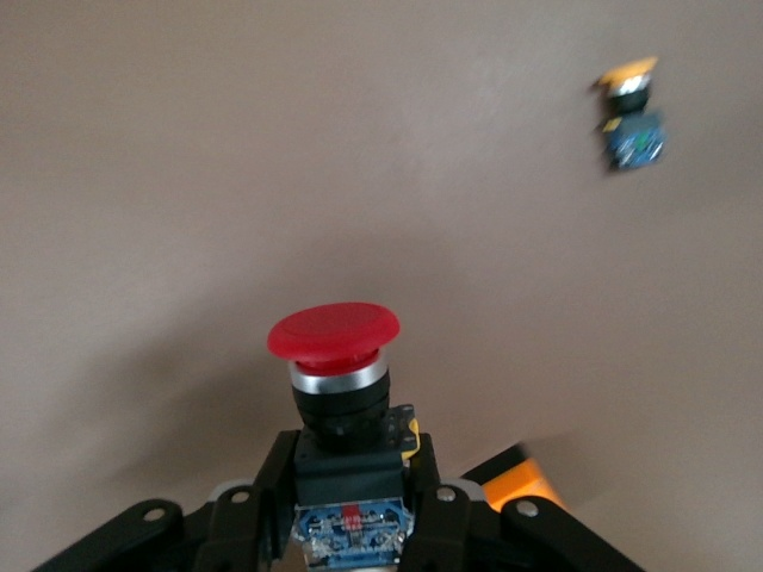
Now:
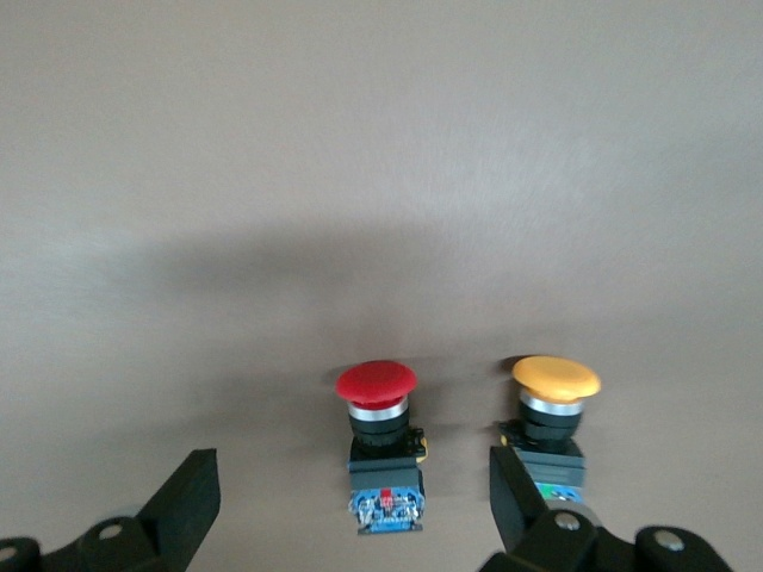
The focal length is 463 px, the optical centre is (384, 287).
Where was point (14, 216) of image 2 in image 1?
[291, 93]
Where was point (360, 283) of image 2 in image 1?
[496, 63]
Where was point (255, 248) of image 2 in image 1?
[431, 64]
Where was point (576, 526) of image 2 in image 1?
on the gripper
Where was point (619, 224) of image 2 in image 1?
out of view
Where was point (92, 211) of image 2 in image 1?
[333, 74]
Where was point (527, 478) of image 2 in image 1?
on the gripper
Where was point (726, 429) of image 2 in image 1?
[742, 78]
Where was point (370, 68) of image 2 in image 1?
out of view
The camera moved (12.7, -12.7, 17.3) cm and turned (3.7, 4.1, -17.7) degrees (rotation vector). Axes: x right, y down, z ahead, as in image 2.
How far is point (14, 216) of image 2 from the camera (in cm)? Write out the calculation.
Match in image 1: (291, 93)
Lens distortion: small
Corrected for the turn = (291, 93) rotated by (-3.7, -4.1, 17.7) degrees = (318, 101)
Parallax in x = 318 - 14 = 304 px
Pixels from centre = 318 - 384 = -66 px
Depth = (focal length × move right - pixels from centre × move ahead) / parallax = (463 × 12.7 - (-66) × 17.3) / 304 = (5880.1 - (-1141.8)) / 304 = 7021.9 / 304 = 23.1 cm
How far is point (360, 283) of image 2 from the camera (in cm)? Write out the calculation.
Match in image 1: (496, 63)
Lens distortion: small
Corrected for the turn = (496, 63) rotated by (-3.7, -4.1, 17.7) degrees = (515, 139)
Parallax in x = 515 - 360 = 155 px
Pixels from centre = 515 - 384 = 131 px
Depth = (focal length × move right - pixels from centre × move ahead) / parallax = (463 × 12.7 - 131 × 17.3) / 155 = (5880.1 - 2266.3) / 155 = 3613.8 / 155 = 23.3 cm
